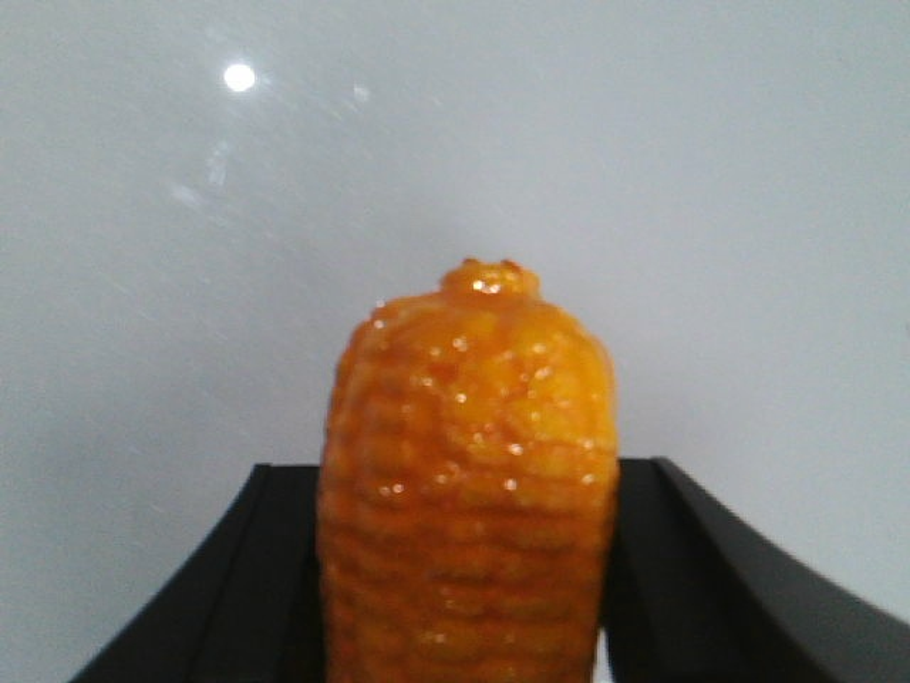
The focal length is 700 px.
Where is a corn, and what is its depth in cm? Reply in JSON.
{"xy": [469, 480], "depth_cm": 8.5}
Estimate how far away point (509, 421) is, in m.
0.09
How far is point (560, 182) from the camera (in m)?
0.17
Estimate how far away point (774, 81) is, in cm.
17.8
